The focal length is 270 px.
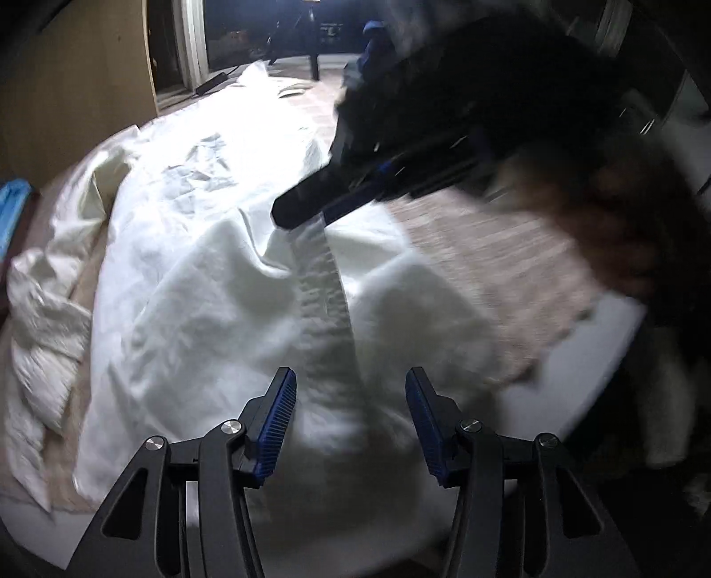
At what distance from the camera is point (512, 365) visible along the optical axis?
0.163m

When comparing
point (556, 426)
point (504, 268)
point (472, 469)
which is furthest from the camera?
point (504, 268)

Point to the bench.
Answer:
[591, 356]

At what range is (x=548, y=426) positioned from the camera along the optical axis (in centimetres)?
14.2

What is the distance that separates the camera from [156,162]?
195 millimetres

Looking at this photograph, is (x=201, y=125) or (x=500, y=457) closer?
(x=500, y=457)

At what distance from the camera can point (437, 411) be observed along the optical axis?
0.276 ft

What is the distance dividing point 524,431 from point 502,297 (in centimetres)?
10.3

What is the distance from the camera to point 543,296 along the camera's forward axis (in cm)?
19.7

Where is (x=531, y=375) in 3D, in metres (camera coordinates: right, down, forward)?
(0.128, 0.054, 0.161)

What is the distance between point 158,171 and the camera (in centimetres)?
19.1

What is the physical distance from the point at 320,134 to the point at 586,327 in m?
0.340

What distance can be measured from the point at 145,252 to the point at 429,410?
0.666ft

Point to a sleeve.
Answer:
(40, 320)

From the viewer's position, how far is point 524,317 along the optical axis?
185 millimetres

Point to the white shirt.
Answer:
(213,311)

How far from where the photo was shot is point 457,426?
7.3cm

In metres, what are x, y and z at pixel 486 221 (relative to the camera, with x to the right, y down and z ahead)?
(0.127, -0.075, 0.229)

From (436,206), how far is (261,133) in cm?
19.8

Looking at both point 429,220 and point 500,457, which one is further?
point 429,220
